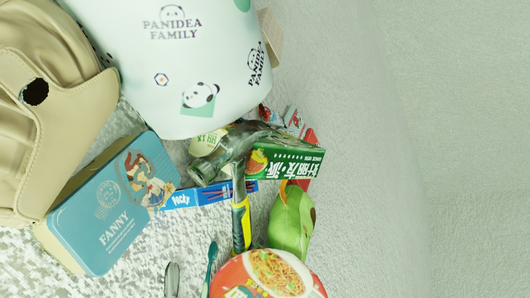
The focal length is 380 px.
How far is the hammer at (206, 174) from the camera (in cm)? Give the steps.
Edge pixels: (269, 125), (232, 255)
True size parallel to the image plane ~ 18.9 cm
Size in the image = sqrt((269 - 232)**2 + (255 - 125)**2) = 135 px
Distance from the camera = focal length * true size / size in the image = 380 * 18.9 / 135 = 53.2 cm
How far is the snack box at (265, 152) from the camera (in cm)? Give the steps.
Edge pixels: (190, 143), (320, 166)
True size parallel to the image plane ~ 22.6 cm
Size in the image = sqrt((320 - 190)**2 + (166 - 143)**2) = 132 px
Distance from the camera = focal length * true size / size in the image = 380 * 22.6 / 132 = 65.1 cm
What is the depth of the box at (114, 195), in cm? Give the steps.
Edge pixels: (159, 138), (58, 262)
True size parallel to the image plane ~ 17.8 cm
Size in the image = sqrt((159 - 58)**2 + (262 - 138)**2) = 160 px
Distance from the camera = focal length * true size / size in the image = 380 * 17.8 / 160 = 42.3 cm
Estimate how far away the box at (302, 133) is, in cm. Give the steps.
Edge pixels: (295, 105), (304, 191)
True size parallel to the image plane ~ 21.0 cm
Size in the image = sqrt((304 - 295)**2 + (191 - 105)**2) = 86 px
Distance from the camera = focal length * true size / size in the image = 380 * 21.0 / 86 = 92.8 cm
